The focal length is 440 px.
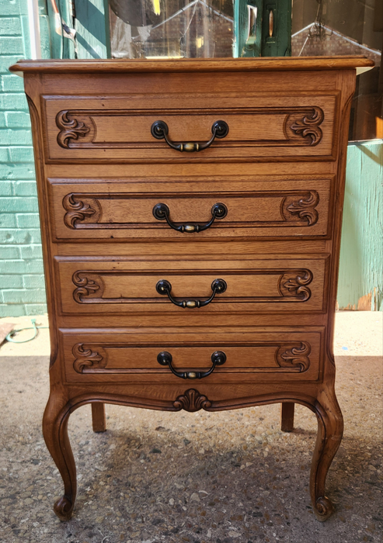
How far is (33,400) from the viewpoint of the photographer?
6.37 ft

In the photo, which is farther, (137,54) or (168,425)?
(137,54)

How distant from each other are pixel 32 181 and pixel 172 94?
72.3 inches

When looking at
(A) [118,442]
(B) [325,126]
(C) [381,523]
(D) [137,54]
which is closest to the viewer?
(B) [325,126]

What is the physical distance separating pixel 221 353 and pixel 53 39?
6.68 feet

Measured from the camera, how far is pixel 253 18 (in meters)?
2.11

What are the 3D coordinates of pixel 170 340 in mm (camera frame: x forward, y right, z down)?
(1147, -55, 181)

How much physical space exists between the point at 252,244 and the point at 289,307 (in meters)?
0.19

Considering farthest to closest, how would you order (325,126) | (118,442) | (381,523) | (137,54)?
(137,54) > (118,442) > (381,523) > (325,126)

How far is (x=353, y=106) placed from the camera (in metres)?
2.59

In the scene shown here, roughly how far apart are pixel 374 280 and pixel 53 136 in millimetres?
2355

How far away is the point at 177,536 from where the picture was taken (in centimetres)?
123

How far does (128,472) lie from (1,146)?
1.99 metres

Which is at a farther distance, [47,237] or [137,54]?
[137,54]

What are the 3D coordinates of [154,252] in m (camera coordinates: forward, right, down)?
(1.10, -0.09, -0.05)

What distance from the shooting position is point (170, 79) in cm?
102

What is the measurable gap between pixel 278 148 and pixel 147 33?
1.43 meters

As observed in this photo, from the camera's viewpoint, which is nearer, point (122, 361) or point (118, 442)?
point (122, 361)

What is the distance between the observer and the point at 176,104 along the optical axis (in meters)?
1.03

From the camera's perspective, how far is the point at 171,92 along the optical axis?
1023 millimetres

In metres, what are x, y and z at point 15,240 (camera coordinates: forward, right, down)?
(2.69, -1.08, -0.19)

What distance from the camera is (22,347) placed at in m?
2.45

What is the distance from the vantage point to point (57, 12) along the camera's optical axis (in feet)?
7.43
